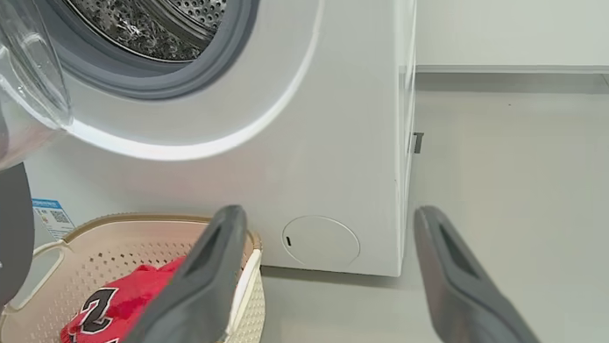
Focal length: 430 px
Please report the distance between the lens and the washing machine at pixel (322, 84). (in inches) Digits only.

17.8

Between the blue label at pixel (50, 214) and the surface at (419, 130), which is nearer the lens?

blue label at pixel (50, 214)

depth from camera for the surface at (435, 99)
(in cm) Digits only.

107.2

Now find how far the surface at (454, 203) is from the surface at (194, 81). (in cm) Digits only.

48.0

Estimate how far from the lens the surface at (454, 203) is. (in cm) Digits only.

74.1

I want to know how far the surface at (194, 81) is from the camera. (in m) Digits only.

0.503

